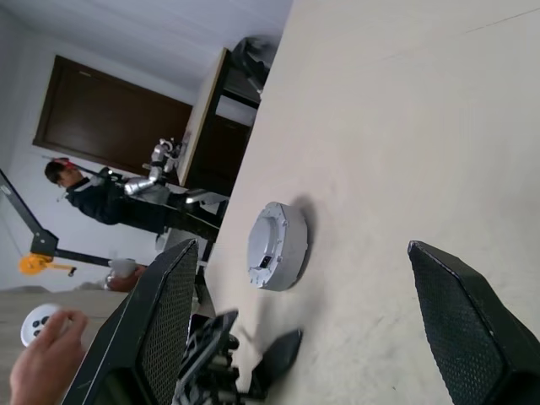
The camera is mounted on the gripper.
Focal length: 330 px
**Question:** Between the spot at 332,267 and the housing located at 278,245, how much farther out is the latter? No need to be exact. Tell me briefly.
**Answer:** Something like 5 cm.

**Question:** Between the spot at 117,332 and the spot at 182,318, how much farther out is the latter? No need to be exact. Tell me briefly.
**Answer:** Something like 2 cm.

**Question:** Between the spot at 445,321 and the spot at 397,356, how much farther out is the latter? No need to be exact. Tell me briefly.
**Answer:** Something like 11 cm.

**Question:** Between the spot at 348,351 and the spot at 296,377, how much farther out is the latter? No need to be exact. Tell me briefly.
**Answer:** Something like 5 cm.

